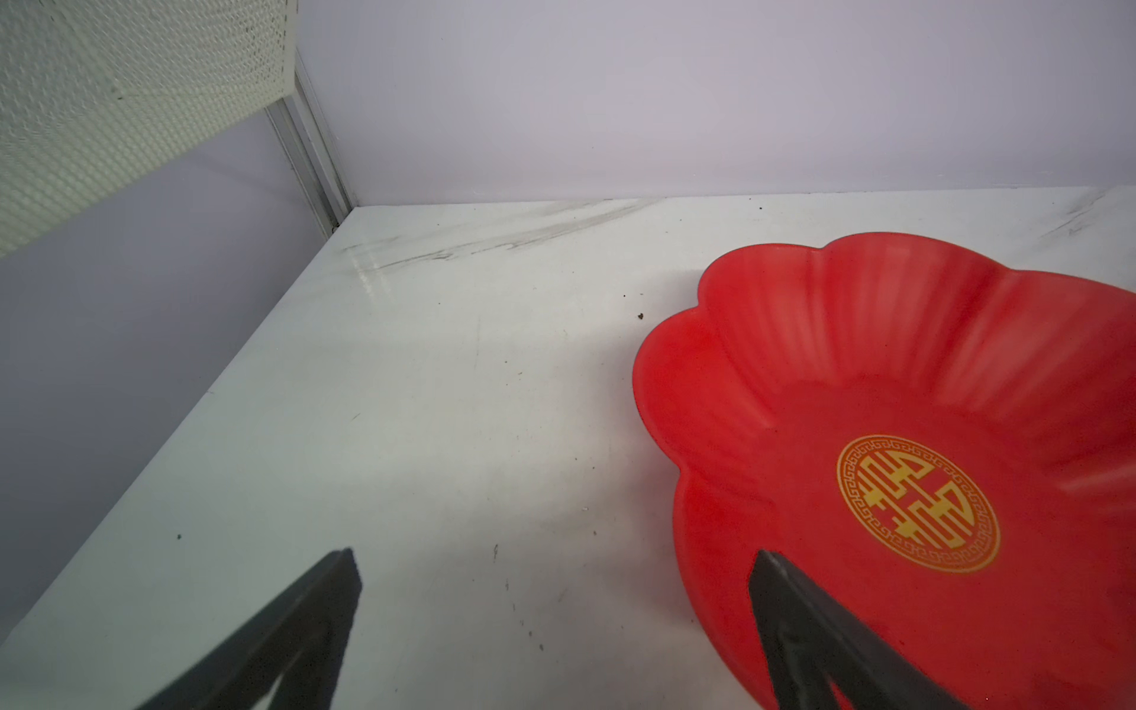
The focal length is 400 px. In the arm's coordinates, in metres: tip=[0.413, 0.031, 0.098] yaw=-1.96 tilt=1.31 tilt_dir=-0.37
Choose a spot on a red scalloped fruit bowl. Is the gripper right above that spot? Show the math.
Red scalloped fruit bowl: pixel (885, 397)
Where the gripper would land: (573, 669)
Gap right in the image ≈ 0.173 m
Gap up in the image ≈ 0.105 m
Image right, in the arm's axes = (cos(yaw), sin(yaw)) = (cos(-1.96), sin(-1.96)) = (-0.379, -0.925)
Image up, in the arm's axes = (-sin(yaw), cos(yaw)) = (0.925, -0.379)
Move = gap right · image right + gap up · image up = 0.173 · (-0.379, -0.925) + 0.105 · (0.925, -0.379) = (0.032, -0.200) m
Goal = tip + move = (0.413, 0.031) + (0.032, -0.200) = (0.445, -0.169) m
Length of the move = √(0.032² + (-0.200)²) = 0.203 m
Lined up (within 0.02 m)? 0.203 ≥ 0.02, so no
